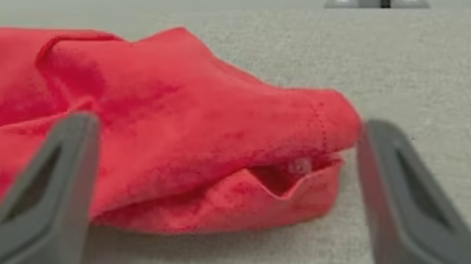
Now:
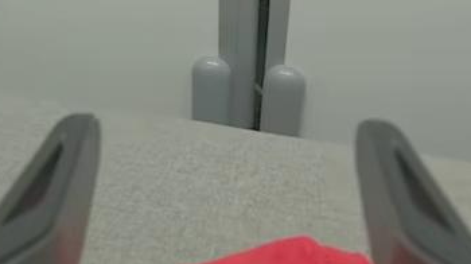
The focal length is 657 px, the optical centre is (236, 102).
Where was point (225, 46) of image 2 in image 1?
out of view
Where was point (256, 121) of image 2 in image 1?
hidden
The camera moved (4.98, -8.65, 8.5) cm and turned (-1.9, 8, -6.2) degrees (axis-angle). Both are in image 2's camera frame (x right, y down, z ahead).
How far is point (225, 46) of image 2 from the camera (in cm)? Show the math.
Match in image 1: out of view, so can't triangulate
Depth ≈ 61.5 cm
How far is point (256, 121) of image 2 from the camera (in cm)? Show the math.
Match in image 1: hidden, so can't triangulate
Depth ≈ 65.7 cm
